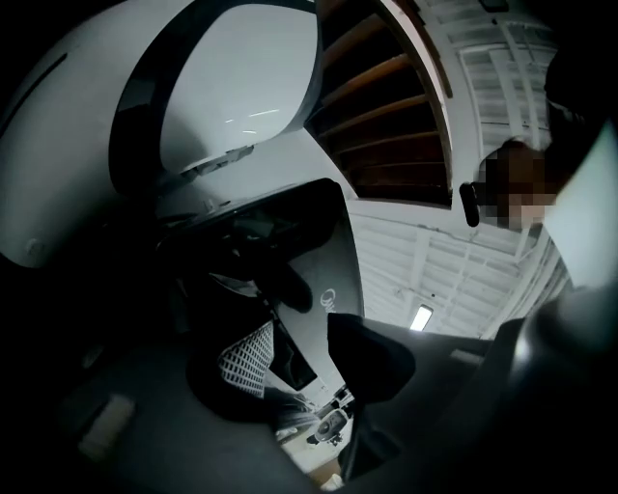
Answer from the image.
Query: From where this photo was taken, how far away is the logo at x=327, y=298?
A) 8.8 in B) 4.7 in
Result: B
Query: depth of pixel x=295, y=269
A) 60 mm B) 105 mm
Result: B
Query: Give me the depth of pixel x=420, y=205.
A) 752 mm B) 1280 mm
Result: B
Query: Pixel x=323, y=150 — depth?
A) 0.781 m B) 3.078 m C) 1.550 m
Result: C
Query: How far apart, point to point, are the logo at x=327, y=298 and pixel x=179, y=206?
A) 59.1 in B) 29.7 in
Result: A
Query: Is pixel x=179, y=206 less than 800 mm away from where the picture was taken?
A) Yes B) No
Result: B
